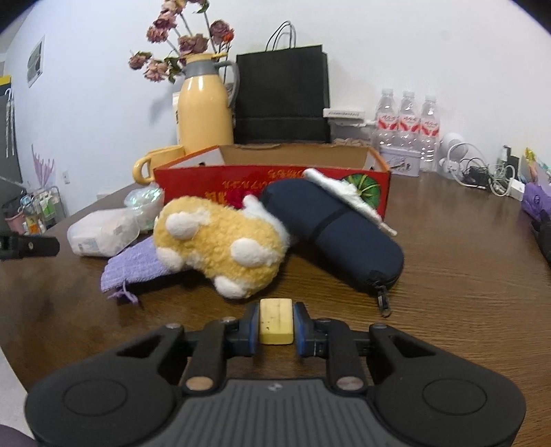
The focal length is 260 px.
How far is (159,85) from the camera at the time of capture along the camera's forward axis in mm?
763

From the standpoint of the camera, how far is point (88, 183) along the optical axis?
115.6cm

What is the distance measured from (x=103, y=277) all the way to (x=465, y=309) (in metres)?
0.31

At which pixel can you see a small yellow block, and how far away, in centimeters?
[276, 320], 12.2 centimeters

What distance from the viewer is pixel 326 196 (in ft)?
0.75

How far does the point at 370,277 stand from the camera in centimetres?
18.2

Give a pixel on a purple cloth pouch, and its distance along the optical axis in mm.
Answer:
(134,266), 196 mm

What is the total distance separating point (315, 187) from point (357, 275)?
96 millimetres

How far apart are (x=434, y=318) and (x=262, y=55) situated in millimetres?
706

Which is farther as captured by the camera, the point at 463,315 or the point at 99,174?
the point at 99,174

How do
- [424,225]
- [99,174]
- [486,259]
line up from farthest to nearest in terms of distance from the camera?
[99,174]
[424,225]
[486,259]

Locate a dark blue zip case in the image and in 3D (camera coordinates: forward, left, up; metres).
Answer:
(338, 234), at (0.198, -0.049, 0.011)

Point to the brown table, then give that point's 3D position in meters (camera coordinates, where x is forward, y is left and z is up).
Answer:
[464,275], at (0.206, -0.190, -0.027)

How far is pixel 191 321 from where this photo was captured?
0.580ft

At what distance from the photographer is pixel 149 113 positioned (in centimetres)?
83.7

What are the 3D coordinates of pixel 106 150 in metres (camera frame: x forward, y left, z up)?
(0.998, 0.838, 0.483)

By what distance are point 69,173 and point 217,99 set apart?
1355 millimetres

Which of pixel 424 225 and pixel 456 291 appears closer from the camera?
pixel 456 291

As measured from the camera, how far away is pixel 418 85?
532mm

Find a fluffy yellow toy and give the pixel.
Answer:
[216,248]

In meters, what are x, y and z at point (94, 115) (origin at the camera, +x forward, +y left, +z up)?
(0.916, 0.912, 0.667)

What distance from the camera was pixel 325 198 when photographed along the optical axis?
0.742 feet

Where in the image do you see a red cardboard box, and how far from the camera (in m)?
[271,171], 0.298 m
